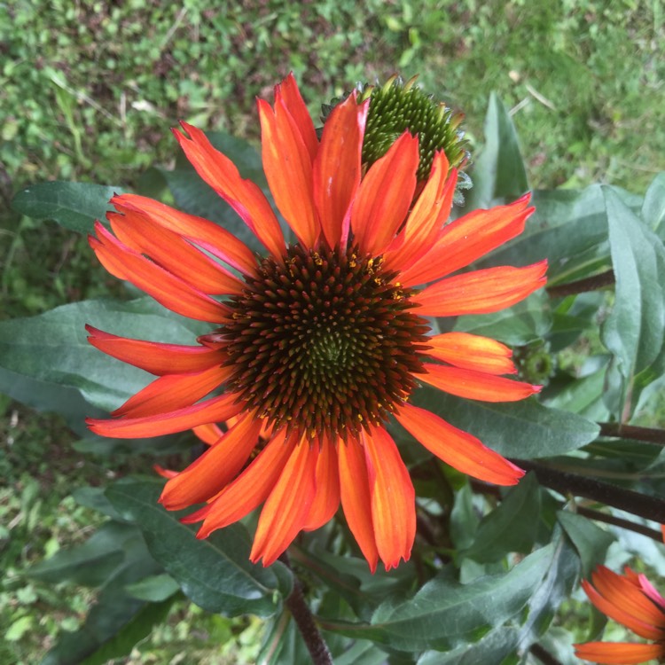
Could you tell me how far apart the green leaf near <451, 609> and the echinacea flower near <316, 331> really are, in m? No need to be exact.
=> 0.06 m
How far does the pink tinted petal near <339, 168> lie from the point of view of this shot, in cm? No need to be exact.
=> 17 cm
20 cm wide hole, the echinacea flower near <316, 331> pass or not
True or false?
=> True
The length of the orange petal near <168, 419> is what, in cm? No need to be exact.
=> 3 cm
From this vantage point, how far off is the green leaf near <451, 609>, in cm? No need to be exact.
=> 19 cm
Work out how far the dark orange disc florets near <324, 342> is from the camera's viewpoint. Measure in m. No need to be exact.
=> 0.18 m
